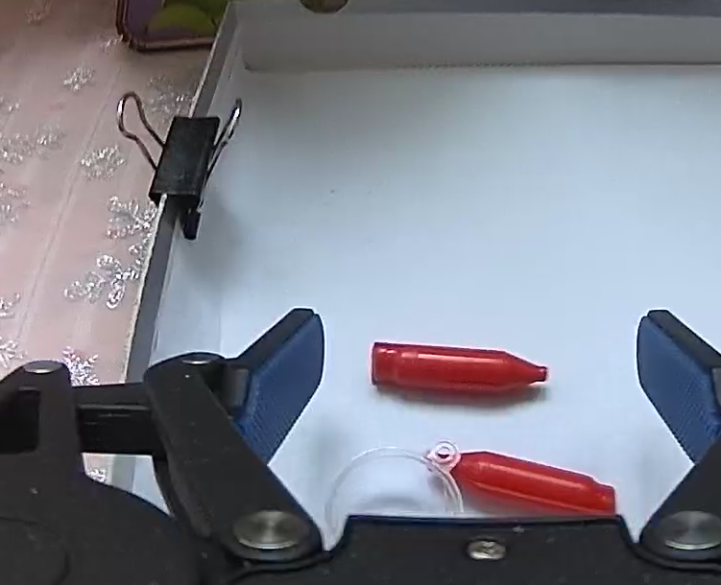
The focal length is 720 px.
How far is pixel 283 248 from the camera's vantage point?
0.728ft

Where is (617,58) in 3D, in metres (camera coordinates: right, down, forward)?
(0.104, -0.094, 0.266)

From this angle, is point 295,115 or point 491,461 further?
point 295,115

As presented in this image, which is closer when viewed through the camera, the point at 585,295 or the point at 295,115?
the point at 585,295

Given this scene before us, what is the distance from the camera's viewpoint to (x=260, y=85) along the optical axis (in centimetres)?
26.6

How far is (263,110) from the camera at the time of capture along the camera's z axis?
25.9 cm

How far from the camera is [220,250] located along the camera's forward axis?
0.721ft

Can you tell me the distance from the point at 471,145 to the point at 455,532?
0.645 feet

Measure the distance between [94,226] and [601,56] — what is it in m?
0.20

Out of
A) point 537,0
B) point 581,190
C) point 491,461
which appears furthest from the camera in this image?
point 537,0

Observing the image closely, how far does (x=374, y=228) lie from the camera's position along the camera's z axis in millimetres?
226

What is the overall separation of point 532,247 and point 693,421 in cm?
11.6

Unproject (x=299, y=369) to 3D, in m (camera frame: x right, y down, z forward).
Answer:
(-0.012, 0.015, 0.137)

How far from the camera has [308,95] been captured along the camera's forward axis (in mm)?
264

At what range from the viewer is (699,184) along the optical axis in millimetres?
229

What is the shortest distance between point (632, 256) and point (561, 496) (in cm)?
8.9

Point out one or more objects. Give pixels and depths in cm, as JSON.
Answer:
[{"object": "white tray", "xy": [587, 170], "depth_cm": 23.6}]

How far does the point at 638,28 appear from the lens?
256 millimetres
